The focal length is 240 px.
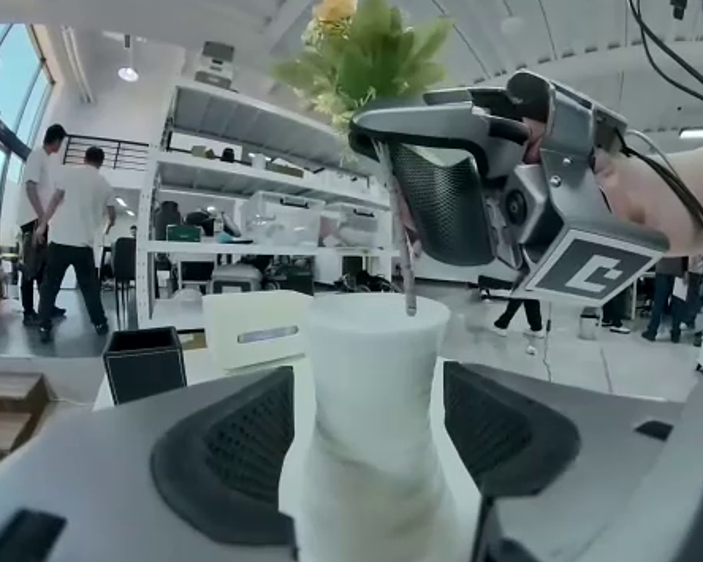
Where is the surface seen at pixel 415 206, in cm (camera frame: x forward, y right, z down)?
(14.3, 4.1, -4.7)

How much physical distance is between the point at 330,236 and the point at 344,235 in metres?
0.096

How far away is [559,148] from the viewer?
8.6 cm

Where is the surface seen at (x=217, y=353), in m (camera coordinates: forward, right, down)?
(0.388, -0.232, 0.130)

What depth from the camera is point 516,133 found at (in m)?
0.100

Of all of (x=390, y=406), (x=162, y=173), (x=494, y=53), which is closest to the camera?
(x=390, y=406)

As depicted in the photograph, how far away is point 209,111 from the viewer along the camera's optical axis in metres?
1.118

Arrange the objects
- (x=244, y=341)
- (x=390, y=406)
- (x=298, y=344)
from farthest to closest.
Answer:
(x=298, y=344)
(x=244, y=341)
(x=390, y=406)

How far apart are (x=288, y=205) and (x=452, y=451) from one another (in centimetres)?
128.4

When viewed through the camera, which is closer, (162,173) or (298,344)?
(298,344)

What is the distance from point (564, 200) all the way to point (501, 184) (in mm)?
48

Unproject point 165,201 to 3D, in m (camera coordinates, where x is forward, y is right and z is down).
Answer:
(1.025, -0.969, -0.381)

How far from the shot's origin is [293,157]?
189.8 centimetres

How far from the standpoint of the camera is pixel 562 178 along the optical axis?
87 millimetres

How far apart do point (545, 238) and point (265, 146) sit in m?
2.035

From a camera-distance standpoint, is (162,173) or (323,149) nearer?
(162,173)

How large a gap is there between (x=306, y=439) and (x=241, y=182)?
4.791 ft

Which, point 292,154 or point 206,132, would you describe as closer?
point 206,132

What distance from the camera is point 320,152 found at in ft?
5.877

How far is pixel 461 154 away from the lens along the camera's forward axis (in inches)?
4.84

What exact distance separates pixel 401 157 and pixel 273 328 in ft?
1.297

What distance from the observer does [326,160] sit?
1.970 metres

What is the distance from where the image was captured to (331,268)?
4.680m
